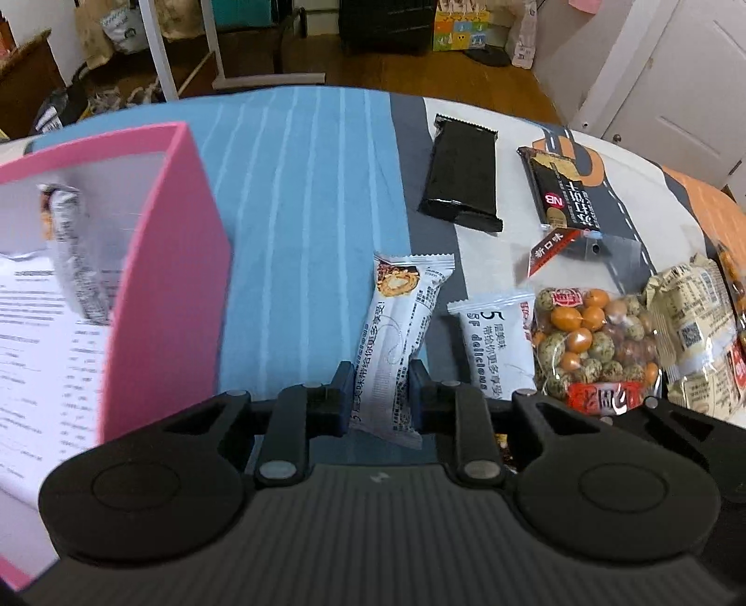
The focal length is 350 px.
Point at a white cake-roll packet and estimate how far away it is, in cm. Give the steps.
Position in the image: (408, 283)
Endpoints: (382, 438), (415, 255)
Size in the image = √((415 - 382)² + (438 - 255)²) = 186 px
Physical size ≈ 9.4 cm
Distance = focal length · physical size / size in the image = 350 · 9.4 / 186 = 17.7 cm
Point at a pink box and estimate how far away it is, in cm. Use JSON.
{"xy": [146, 175], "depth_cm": 14.2}
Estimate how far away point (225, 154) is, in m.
0.25
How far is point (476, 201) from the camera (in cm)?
23.2
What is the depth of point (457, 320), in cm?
20.5
